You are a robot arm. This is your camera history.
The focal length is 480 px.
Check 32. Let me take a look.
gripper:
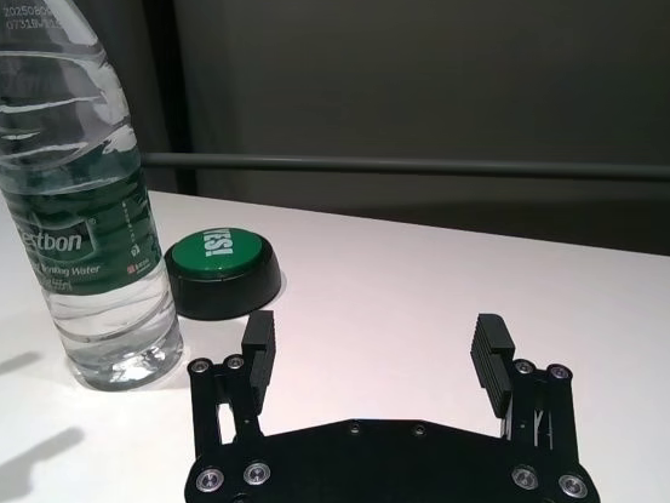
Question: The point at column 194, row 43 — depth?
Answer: 886 mm.

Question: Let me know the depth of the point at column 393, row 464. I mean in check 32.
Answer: 103 mm.

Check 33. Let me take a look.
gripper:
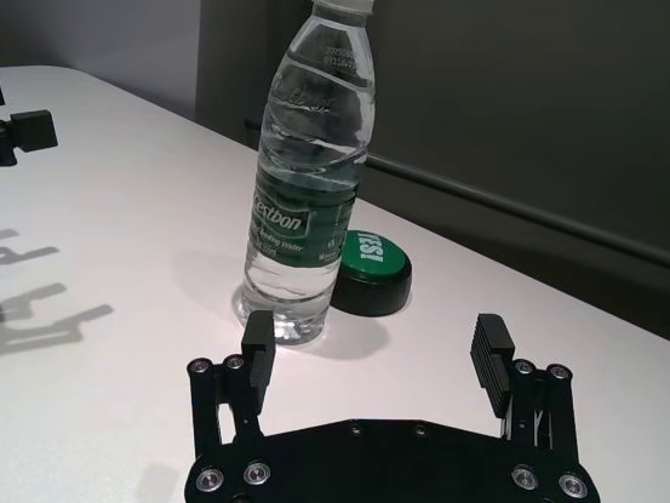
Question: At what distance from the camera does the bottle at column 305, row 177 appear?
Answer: 259 mm.

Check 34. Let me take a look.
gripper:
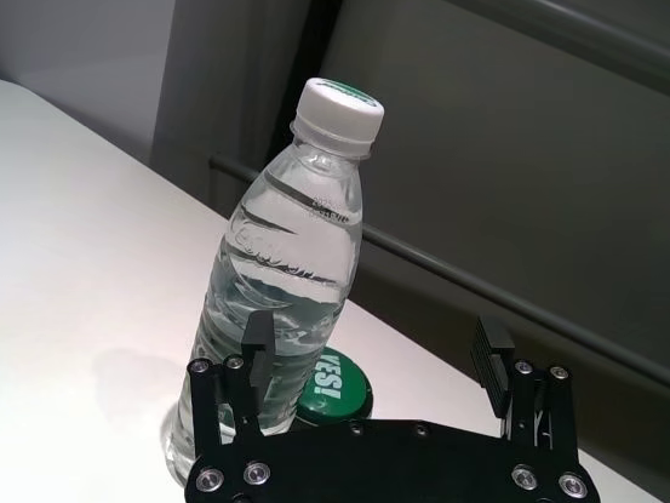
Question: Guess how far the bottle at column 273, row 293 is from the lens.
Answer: 183 mm.

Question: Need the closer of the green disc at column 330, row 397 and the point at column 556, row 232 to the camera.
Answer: The green disc at column 330, row 397.

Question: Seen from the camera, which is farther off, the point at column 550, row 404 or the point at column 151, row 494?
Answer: The point at column 151, row 494.

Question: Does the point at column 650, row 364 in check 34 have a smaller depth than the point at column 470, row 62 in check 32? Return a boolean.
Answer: True

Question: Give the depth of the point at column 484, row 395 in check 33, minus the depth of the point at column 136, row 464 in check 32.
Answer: 103 mm.

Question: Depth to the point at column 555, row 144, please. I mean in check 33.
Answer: 864 mm.

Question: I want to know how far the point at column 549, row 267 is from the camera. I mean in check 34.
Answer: 852 mm.

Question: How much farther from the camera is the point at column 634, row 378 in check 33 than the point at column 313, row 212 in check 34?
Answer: 207 mm.

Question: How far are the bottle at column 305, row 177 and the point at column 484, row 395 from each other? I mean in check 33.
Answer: 199 mm.

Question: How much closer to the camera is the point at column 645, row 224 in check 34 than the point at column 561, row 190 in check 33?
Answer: 126 mm.

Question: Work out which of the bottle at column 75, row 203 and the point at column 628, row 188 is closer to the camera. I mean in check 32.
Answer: The bottle at column 75, row 203.

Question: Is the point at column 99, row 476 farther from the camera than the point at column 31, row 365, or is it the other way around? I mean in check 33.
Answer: The point at column 31, row 365.

